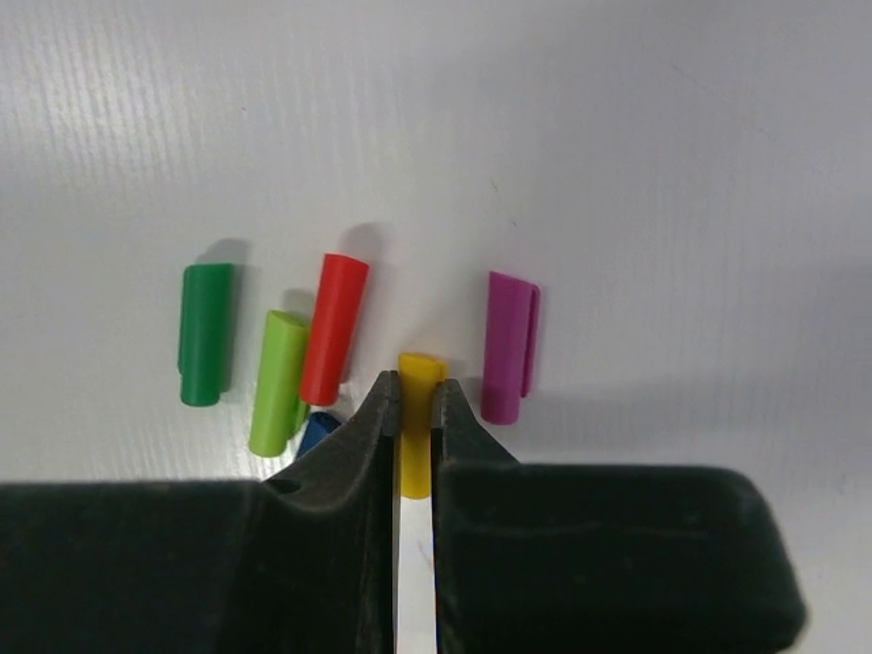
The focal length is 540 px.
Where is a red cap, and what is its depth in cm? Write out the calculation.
Location: (344, 273)
Edge pixels: (314, 404), (348, 257)
Apparent size = √((348 − 314)² + (404 − 257)²) = 151 px
True size ≈ 4.2 cm
Distance = focal length × true size ÷ apparent size = 540 × 4.2 ÷ 151 = 15.0 cm
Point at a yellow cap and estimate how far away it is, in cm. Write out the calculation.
Location: (423, 371)
Edge pixels: (423, 354), (423, 497)
Apparent size = 497 − 354 = 143 px
True size ≈ 4.2 cm
Distance = focal length × true size ÷ apparent size = 540 × 4.2 ÷ 143 = 15.9 cm
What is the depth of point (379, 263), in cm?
14.9
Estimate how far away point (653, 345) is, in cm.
15.1
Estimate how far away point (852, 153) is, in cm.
13.8
